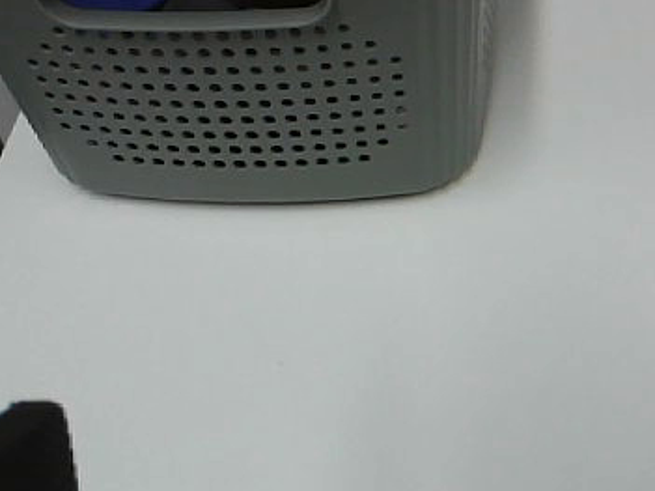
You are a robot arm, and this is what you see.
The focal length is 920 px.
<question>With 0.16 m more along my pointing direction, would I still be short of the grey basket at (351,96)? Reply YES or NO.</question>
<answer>YES</answer>
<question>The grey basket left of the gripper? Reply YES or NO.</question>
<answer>YES</answer>
